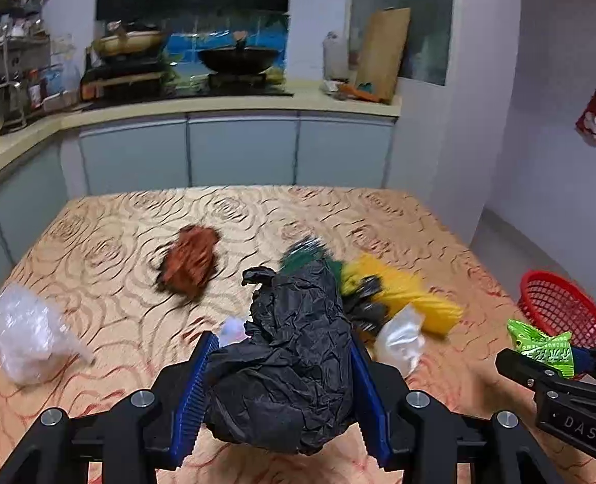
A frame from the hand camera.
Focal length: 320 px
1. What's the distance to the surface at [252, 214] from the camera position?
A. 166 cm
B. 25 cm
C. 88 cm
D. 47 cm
D
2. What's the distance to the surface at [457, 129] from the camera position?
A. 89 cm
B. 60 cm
A
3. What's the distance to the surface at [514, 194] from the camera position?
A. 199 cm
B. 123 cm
A
